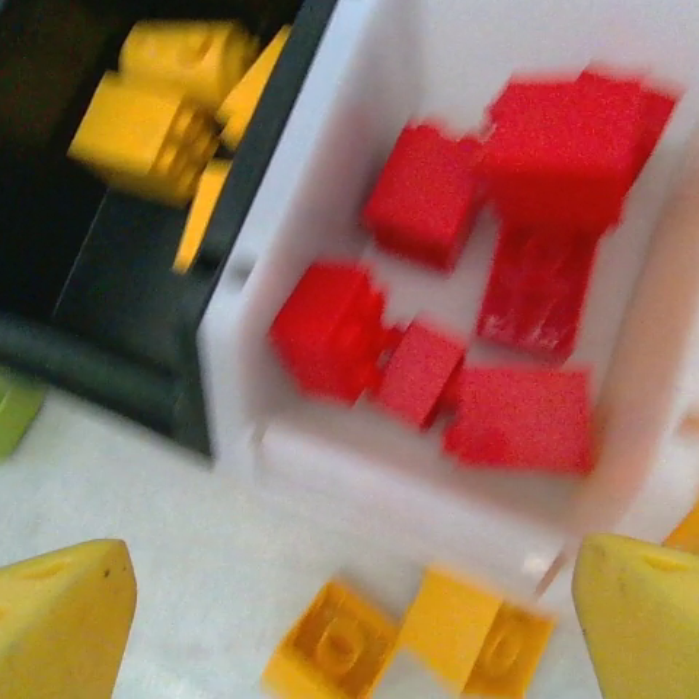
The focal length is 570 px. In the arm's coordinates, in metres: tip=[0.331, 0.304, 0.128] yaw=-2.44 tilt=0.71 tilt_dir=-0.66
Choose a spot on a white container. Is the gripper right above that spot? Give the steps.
White container: pixel (680, 270)
Spot straight below the gripper: (398, 531)
Offset right in the picture: about 0.080 m
Offset up in the picture: about 0.068 m
Picture right, in the arm's axes = (cos(yaw), sin(yaw)) = (cos(-2.44), sin(-2.44)) = (-0.764, -0.645)
Picture up, in the arm's axes = (-sin(yaw), cos(yaw)) = (0.645, -0.764)
Move = offset right * picture right + offset up * picture up = 0.080 * (-0.764, -0.645) + 0.068 * (0.645, -0.764) = (-0.017, -0.104) m
Target = tip + move = (0.331, 0.304) + (-0.017, -0.104) = (0.314, 0.200) m
Length of the move = sqrt((-0.017)^2 + (-0.104)^2) = 0.105 m
Lined up (within 0.02 m)? 0.105 >= 0.02, so no
